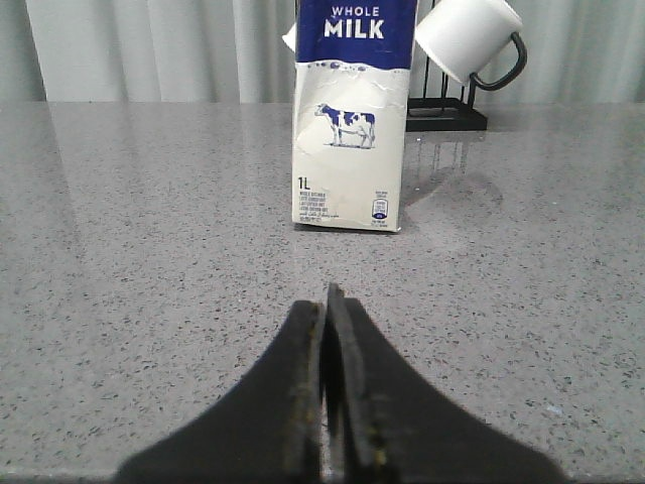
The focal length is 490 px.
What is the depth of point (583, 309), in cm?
26.4
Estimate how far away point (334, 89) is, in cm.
31.0
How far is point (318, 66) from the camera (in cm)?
30.5
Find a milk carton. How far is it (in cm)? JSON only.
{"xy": [355, 44], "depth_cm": 29.8}
